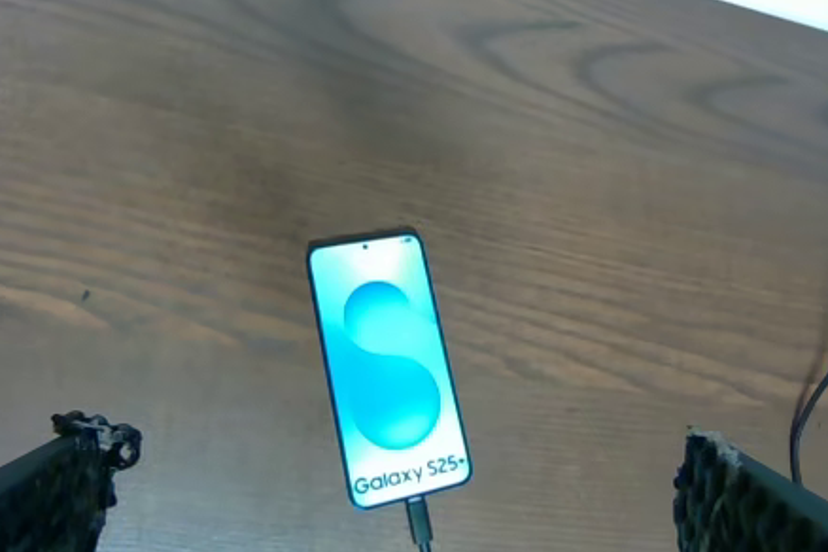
[INFO] the phone width estimate (inches): 3.0
[INFO] the phone tip-to-tip length (inches): 6.3
